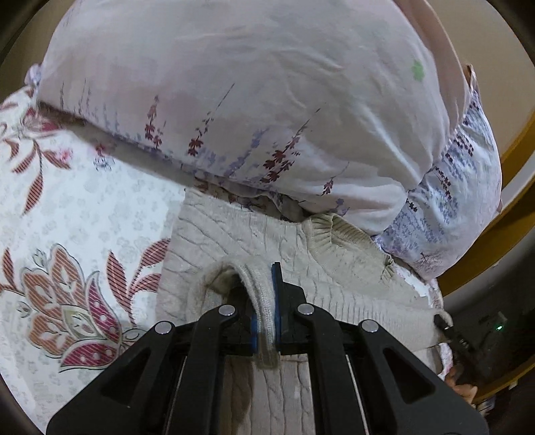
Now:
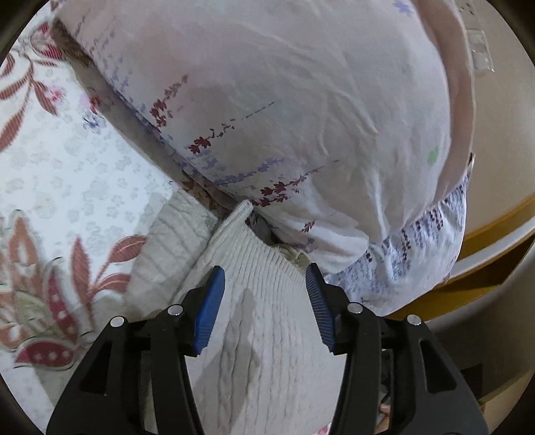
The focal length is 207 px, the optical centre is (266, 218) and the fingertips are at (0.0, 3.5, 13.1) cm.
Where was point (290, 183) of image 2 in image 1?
[286, 148]
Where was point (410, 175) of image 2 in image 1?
[404, 98]
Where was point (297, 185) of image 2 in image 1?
[294, 147]
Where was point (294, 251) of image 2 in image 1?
[327, 217]
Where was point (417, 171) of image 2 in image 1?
[409, 91]
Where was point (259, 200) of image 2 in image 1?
[268, 175]
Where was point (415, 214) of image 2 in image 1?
[437, 143]
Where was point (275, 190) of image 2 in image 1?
[277, 160]
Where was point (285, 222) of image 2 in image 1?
[303, 189]
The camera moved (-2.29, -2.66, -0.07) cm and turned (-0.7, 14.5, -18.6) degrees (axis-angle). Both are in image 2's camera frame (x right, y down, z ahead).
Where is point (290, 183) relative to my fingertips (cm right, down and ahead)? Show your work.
Match in image 1: (286, 148)
Lens distortion: small
Corrected for the turn = (286, 148) rotated by (0.7, -14.5, 18.6) degrees = (256, 147)
Parallax in y = 147 - 183 = -36 px
Pixels from centre = 147 - 218 = -71 px
Depth = (focal length * move down - pixels from centre * move ahead) / parallax = (207 * (-2.66) - (-71) * (-0.07)) / (-36) = (-550.62 - 4.97) / (-36) = -555.59 / (-36) = 15.4 cm
Right of the camera = (x - centre x) * depth / focal length = (290 - 266) * 15.4 / 207 = 1.8 cm
Down from the camera = (y - centre y) * depth / focal length = (183 - 218) * 15.4 / 207 = -2.6 cm
From the fingertips = (right, down, depth) - fingertips = (1.8, -2.6, 15.4) - (0.0, 3.5, 13.1) = (1.8, -6.1, 2.3) cm
Is that point where the fingertips would close? no
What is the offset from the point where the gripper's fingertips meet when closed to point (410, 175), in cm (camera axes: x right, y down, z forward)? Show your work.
Match in image 1: (404, 98)
Lens distortion: too large to triangulate
Estimated depth ≈ 15.3 cm
Right of the camera ≈ 13.2 cm
Down from the camera ≈ -3.9 cm
From the fingertips = (right, down, depth) - fingertips = (13.2, -3.9, 15.3) - (0.0, 3.5, 13.1) = (13.2, -7.4, 2.2) cm
Is that point where the fingertips would close? no
